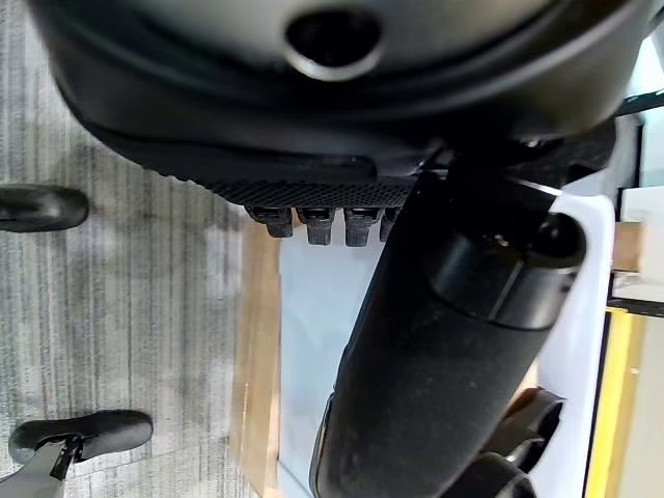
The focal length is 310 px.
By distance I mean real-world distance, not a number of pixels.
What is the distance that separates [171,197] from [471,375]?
0.58 meters

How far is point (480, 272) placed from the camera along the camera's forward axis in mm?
63

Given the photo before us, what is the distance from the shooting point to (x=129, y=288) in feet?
1.69

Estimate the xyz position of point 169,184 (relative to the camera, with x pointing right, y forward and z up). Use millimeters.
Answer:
(-298, 527, 131)

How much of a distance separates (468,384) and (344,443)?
0.04 m

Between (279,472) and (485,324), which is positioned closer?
(485,324)

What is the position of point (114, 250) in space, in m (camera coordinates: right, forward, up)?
(-0.368, 0.498, 0.019)

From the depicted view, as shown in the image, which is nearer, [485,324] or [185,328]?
[485,324]

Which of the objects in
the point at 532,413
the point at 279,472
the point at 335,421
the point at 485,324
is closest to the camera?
the point at 485,324

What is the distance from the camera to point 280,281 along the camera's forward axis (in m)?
0.50

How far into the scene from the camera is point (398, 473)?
0.281 ft

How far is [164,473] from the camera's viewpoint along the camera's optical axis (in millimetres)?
570

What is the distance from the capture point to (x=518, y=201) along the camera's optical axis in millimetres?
64

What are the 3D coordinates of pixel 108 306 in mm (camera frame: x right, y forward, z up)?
(-381, 502, -71)

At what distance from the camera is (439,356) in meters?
0.07

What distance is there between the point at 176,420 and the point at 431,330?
65.9 centimetres

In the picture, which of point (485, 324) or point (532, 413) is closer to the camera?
point (485, 324)

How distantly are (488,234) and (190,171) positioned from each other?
0.07m

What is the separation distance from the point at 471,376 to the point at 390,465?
0.118 feet

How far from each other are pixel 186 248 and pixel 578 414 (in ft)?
2.27

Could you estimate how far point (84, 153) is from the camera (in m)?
0.46

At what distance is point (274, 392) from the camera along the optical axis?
0.51 metres

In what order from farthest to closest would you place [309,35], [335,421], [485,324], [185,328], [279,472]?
1. [185,328]
2. [279,472]
3. [335,421]
4. [485,324]
5. [309,35]
